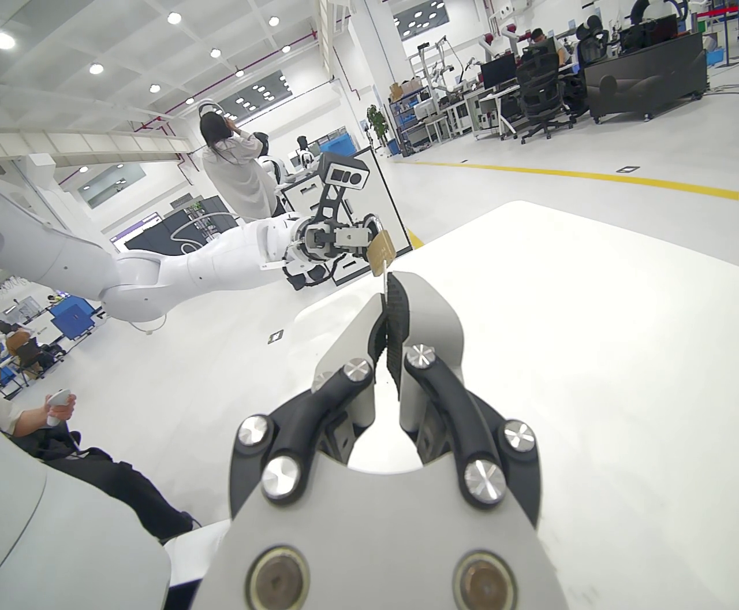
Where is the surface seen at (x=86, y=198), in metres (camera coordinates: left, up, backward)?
(5.869, 1.829, -5.098)

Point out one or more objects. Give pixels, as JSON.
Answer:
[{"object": "thin metal key", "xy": [384, 281]}]

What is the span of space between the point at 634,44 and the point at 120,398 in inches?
254.04

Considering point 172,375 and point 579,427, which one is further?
point 172,375

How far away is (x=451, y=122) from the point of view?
5.558 meters

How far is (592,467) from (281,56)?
768.9cm

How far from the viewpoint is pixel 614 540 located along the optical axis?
0.516 ft

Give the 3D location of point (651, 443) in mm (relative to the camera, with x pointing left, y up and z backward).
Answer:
(-206, -116, -190)

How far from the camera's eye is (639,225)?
1422 millimetres

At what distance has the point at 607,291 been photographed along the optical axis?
0.324m

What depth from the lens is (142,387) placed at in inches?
102.69

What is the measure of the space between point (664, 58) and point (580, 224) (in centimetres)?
371.5

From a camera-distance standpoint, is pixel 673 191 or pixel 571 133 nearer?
pixel 673 191

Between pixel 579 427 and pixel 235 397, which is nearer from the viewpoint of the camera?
pixel 579 427

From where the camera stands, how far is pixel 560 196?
2.090m

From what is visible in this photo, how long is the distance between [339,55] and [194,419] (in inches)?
270.10

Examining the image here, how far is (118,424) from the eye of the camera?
220.9 cm

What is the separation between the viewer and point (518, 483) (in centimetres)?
6.0
